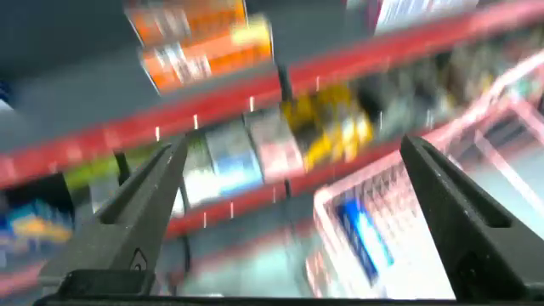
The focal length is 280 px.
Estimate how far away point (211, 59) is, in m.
0.407
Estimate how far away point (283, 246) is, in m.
1.176
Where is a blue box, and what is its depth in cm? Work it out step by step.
Position in the image: (365, 239)
Edge pixels: (345, 201), (382, 271)
Apparent span = √((382 − 345)² + (271 − 201)²) = 79 px
Real span ≈ 14.7 cm
Depth = focal length × real span ÷ apparent span = 280 × 14.7 ÷ 79 = 52.1 cm
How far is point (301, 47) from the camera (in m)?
0.437
